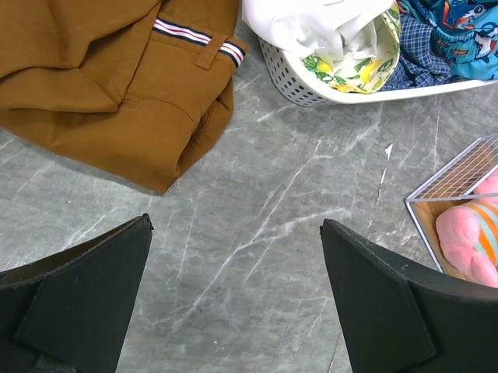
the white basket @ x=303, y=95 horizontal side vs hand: Right
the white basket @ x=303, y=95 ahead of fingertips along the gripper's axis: 21.1 cm
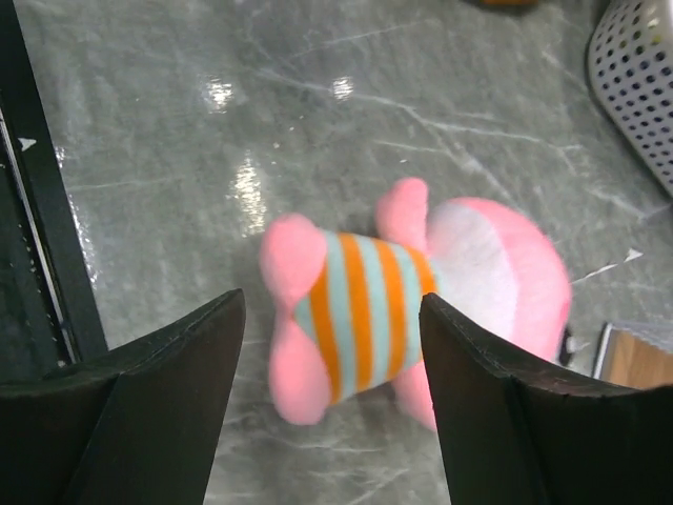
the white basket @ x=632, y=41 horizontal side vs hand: Right
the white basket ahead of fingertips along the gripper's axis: 24.3 cm
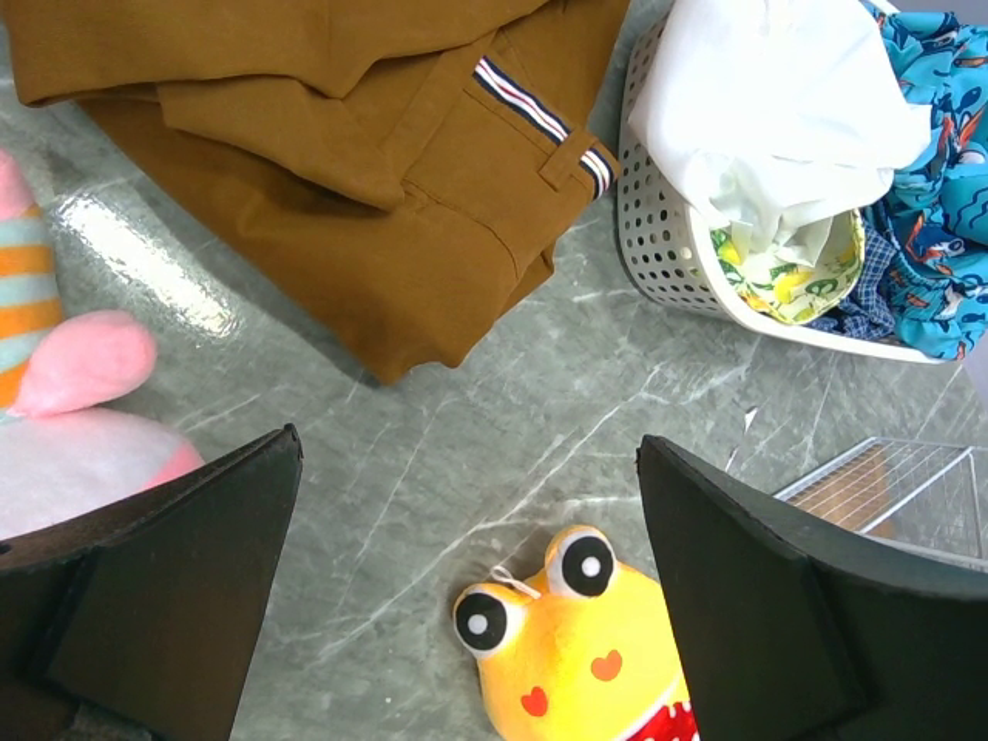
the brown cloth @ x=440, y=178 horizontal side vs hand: Left
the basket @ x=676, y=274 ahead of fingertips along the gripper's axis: 18.9 cm
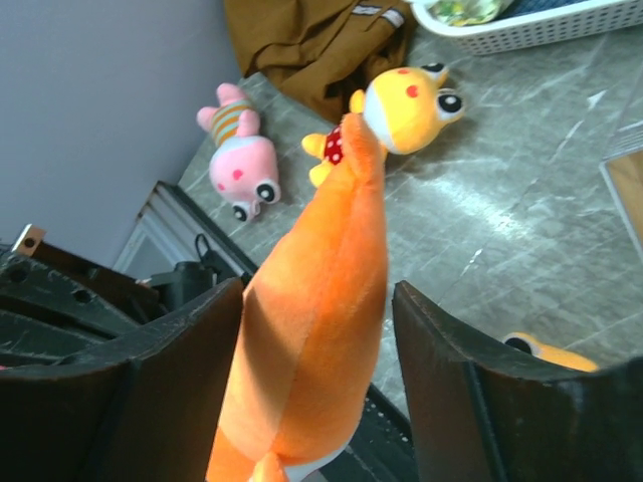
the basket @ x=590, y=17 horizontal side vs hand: Right
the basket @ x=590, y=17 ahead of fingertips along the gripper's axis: 34.1 cm
